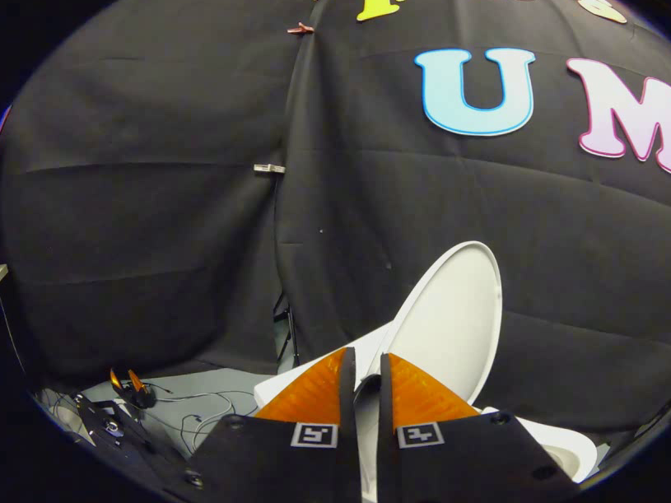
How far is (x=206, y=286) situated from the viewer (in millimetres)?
940

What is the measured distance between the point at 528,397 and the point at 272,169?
1228mm

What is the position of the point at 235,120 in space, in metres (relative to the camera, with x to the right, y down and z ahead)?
(-0.365, -0.515, 0.796)

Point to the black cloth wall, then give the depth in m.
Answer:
(165, 226), 0.768 m

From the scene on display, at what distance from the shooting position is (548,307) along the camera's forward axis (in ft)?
1.603

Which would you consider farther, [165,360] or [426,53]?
[165,360]

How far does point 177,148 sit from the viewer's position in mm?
700

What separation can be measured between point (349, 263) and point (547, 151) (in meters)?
0.783

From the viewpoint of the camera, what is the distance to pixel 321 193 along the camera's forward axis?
1.028 m

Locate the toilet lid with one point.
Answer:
[453,324]

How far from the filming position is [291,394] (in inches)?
3.71

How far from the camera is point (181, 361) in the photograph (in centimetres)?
107.4

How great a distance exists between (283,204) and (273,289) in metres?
0.415

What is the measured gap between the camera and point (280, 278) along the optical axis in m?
1.161

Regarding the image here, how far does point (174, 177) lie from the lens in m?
0.733

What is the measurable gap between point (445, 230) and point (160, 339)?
1.164 metres

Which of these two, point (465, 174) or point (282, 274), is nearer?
point (465, 174)

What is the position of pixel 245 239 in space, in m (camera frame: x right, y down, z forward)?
(-0.353, -0.049, 1.017)

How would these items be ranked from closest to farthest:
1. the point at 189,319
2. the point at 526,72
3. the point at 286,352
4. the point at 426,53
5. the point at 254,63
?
the point at 526,72 → the point at 426,53 → the point at 254,63 → the point at 189,319 → the point at 286,352
